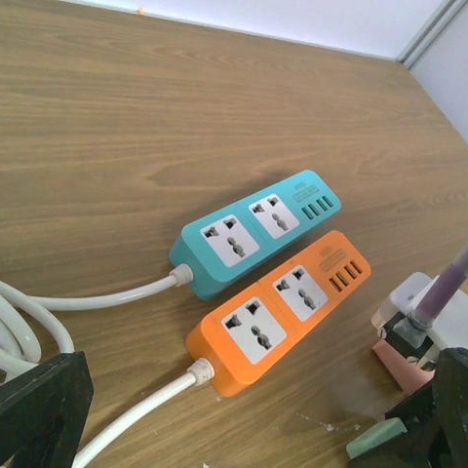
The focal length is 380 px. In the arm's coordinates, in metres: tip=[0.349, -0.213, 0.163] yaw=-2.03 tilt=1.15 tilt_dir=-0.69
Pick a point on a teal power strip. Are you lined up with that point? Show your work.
Teal power strip: at (224, 244)
Going straight down, the gripper lands at: (136, 454)
Gap right in the picture ≈ 0.031 m
Gap up in the picture ≈ 0.127 m
Picture right, in the arm's axes = (cos(yaw), sin(yaw)) = (cos(-2.03), sin(-2.03)) = (-0.443, -0.896)
Picture up, in the arm's axes = (-sin(yaw), cos(yaw)) = (0.896, -0.443)
Move = gap right × picture right + gap up × picture up = 0.031 × (-0.443, -0.896) + 0.127 × (0.896, -0.443) = (0.100, -0.084) m
New position = tip + move = (0.349, -0.213) + (0.100, -0.084) = (0.449, -0.297) m
Distance to move = √(0.100² + (-0.084)²) = 0.131 m
Lined up (within 0.02 m)? 0.131 ≥ 0.02, so no
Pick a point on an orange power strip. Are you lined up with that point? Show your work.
Orange power strip: at (244, 336)
Going straight down, the gripper lands at: (136, 454)
Gap right in the picture ≈ 0.048 m
Gap up in the picture ≈ 0.064 m
Picture right, in the arm's axes = (cos(yaw), sin(yaw)) = (cos(-2.03), sin(-2.03)) = (-0.443, -0.896)
Picture up, in the arm's axes = (-sin(yaw), cos(yaw)) = (0.896, -0.443)
Move = gap right × picture right + gap up × picture up = 0.048 × (-0.443, -0.896) + 0.064 × (0.896, -0.443) = (0.036, -0.071) m
New position = tip + move = (0.349, -0.213) + (0.036, -0.071) = (0.385, -0.284) m
Distance to move = √(0.036² + (-0.071)²) = 0.080 m
Lined up (within 0.02 m)? 0.080 ≥ 0.02, so no
